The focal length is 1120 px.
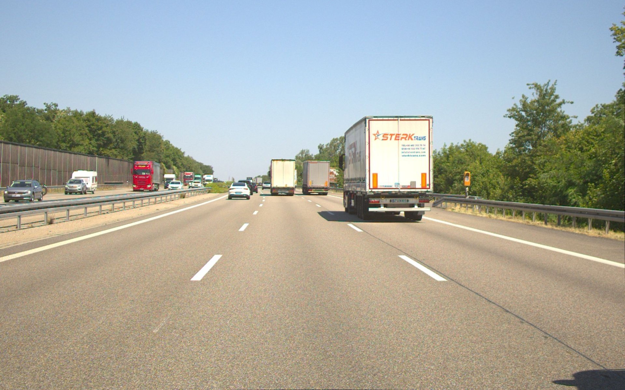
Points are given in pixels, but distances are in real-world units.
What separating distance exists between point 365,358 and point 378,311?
11.0ft

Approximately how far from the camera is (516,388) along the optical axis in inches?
323

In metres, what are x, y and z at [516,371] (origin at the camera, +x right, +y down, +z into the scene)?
(1.65, 1.44, 8.94)

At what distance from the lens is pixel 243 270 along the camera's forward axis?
61.5 ft

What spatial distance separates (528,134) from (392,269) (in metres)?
44.2

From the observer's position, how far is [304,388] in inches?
321

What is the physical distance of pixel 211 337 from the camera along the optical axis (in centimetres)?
1071

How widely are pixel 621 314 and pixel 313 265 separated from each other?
25.6 ft

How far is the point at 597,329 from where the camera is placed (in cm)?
1156

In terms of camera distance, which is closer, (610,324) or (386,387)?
(386,387)

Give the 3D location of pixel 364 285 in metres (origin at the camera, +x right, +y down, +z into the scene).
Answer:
(0.79, 1.36, 16.12)

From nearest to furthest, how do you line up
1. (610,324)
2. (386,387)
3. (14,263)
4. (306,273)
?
(386,387) < (610,324) < (306,273) < (14,263)

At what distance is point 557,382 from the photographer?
27.8 feet

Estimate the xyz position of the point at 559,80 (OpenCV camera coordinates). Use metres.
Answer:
(13.56, -6.03, 60.85)

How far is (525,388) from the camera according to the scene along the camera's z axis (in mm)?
8255

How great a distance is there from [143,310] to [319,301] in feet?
7.69

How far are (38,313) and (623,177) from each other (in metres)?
37.1

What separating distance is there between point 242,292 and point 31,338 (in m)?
4.82

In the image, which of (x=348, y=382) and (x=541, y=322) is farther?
(x=541, y=322)

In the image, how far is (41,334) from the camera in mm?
10818

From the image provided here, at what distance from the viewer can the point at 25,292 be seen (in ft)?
48.4

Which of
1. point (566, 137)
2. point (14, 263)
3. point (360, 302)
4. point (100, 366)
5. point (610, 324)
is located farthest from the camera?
point (566, 137)

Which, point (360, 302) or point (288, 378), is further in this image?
point (360, 302)
